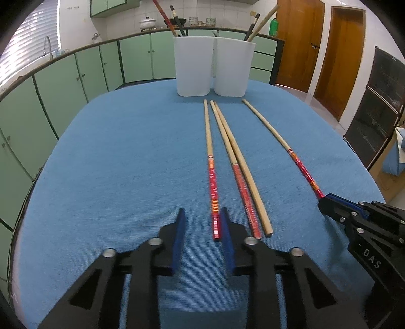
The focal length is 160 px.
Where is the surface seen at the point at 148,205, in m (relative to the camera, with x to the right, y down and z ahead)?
(-0.048, 0.030, 0.132)

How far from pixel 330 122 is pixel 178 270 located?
2220 millimetres

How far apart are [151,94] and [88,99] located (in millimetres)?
1461

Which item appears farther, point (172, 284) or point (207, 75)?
point (207, 75)

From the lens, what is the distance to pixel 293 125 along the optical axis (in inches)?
9.30

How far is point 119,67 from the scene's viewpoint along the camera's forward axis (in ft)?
5.025

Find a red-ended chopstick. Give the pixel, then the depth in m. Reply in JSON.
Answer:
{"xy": [241, 182], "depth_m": 0.147}

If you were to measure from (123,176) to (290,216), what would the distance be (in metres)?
0.175

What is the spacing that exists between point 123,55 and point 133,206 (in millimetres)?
2296

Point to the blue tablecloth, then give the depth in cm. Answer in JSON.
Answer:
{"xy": [114, 165], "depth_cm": 16.1}

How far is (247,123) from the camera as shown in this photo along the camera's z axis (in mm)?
223

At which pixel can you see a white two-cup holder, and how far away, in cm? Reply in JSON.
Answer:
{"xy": [215, 68], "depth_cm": 24.4}

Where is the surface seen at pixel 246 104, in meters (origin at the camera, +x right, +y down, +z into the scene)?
(0.084, -0.129, 0.269)

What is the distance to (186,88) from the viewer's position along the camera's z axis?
0.266 meters

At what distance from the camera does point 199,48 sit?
19.9 cm

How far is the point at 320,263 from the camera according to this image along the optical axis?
93 mm

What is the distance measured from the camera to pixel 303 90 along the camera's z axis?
6.847 feet

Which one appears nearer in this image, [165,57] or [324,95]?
[165,57]

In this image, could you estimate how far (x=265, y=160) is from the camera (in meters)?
0.174

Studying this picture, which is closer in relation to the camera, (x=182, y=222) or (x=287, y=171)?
(x=182, y=222)
